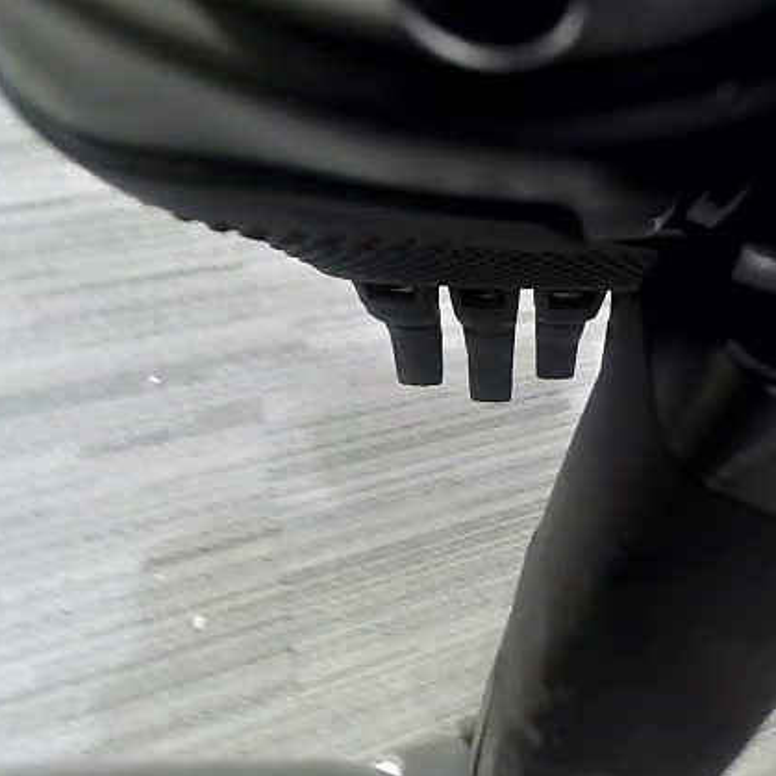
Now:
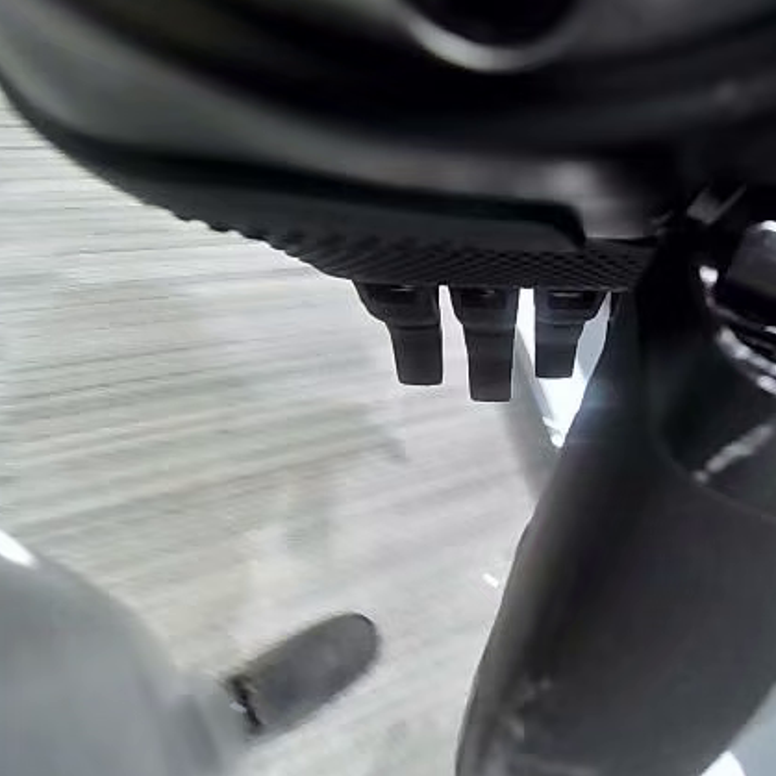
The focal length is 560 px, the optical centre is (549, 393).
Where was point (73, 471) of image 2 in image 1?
[349, 529]
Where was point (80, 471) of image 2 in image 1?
[355, 530]
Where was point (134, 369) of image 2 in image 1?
[397, 430]
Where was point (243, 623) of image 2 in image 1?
hidden
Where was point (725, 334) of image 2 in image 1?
on the gripper
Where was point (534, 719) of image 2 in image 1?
on the gripper
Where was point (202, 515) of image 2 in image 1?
[460, 580]
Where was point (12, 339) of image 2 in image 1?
[298, 401]
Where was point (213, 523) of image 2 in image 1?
[470, 589]
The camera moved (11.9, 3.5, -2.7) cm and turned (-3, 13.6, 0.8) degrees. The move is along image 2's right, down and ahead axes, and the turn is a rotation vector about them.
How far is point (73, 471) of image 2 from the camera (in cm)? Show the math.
Same point in image 1: (349, 529)
Lens distortion: small
Without the rotation = (349, 529) rotated by (3, -13.6, -0.8) degrees = (188, 517)
Disparity in x = 188 - 73 = 115 px
Pixels from centre = 188 - 549 = -361 px
Depth = (focal length * move right - pixels from centre * move ahead) / disparity = (560 * 11.9 - (-361) * (-2.7)) / 115 = (6664 - 974.7) / 115 = 5689.3 / 115 = 49.5 cm
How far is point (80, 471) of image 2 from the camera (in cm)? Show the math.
Same point in image 1: (355, 530)
Lens distortion: small
Without the rotation = (355, 530) rotated by (3, -13.6, -0.8) degrees = (195, 518)
Disparity in x = 195 - 80 = 115 px
Pixels from centre = 195 - 549 = -354 px
Depth = (focal length * move right - pixels from centre * move ahead) / disparity = (560 * 11.9 - (-354) * (-2.7)) / 115 = (6664 - 955.8) / 115 = 5708.2 / 115 = 49.6 cm
